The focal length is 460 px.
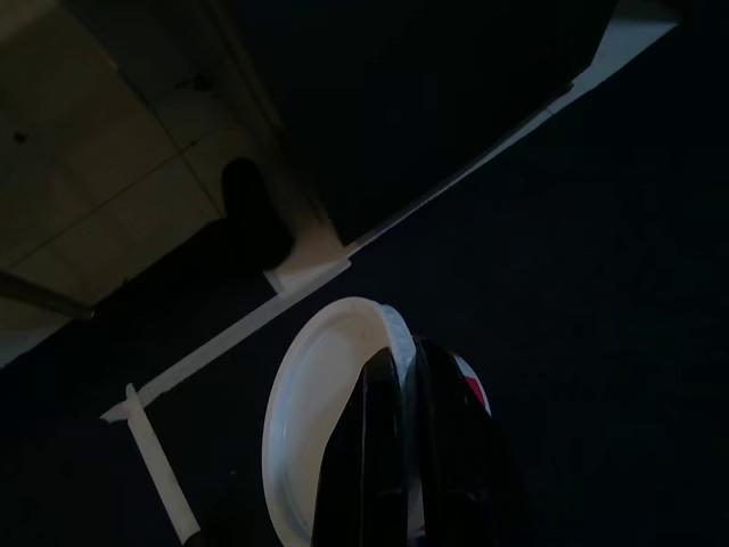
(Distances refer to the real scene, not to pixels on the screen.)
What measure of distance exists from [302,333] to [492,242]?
2.010 ft

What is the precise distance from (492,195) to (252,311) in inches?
17.32

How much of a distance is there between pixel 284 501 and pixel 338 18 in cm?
37.3

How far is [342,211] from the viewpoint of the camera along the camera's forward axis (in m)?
0.633

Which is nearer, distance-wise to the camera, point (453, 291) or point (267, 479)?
point (267, 479)

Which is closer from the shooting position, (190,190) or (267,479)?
(267,479)

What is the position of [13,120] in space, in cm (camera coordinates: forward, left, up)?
(100.4, 78.1, 32.6)

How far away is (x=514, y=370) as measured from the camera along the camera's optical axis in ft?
2.146

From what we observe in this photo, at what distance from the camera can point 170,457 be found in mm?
690

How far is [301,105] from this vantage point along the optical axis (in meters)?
0.432

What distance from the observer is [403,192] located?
2.282ft

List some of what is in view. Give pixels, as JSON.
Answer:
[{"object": "round white container", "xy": [325, 421]}]

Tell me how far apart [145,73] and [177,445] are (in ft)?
2.275

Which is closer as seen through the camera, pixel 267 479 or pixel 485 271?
pixel 267 479

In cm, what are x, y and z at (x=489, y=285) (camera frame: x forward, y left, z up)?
(70.4, -18.8, -2.7)

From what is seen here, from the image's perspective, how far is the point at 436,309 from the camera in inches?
27.68

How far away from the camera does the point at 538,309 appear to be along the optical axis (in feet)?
2.223

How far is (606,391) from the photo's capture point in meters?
0.622
